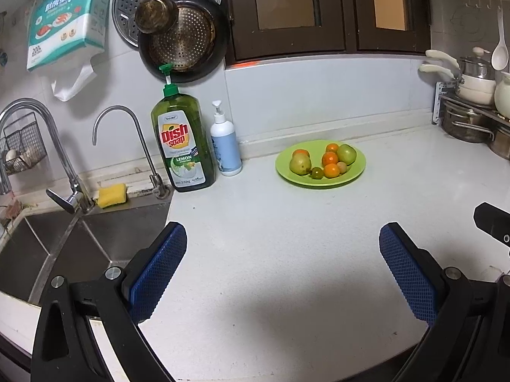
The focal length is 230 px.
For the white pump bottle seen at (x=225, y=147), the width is 0.06 m.
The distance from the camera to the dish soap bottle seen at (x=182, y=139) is 0.46 m.
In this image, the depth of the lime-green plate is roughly 0.50 m.
